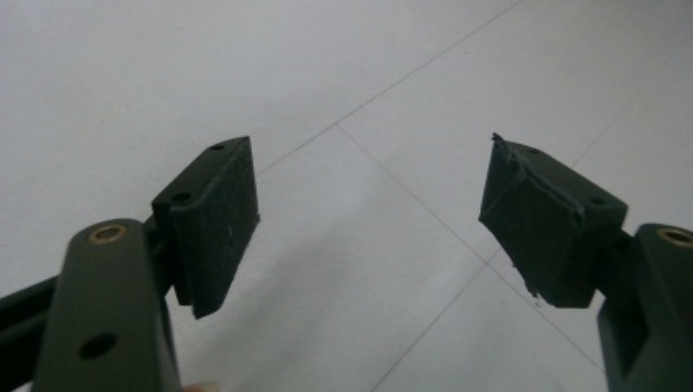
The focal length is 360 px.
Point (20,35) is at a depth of 18cm.
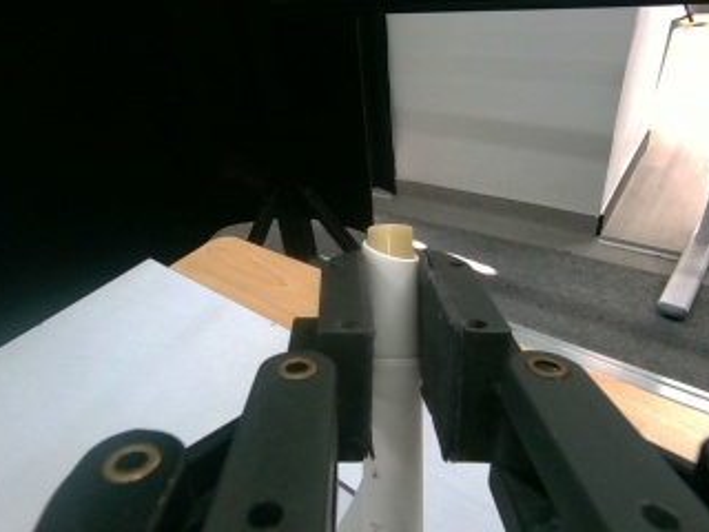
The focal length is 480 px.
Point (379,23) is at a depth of 158cm.
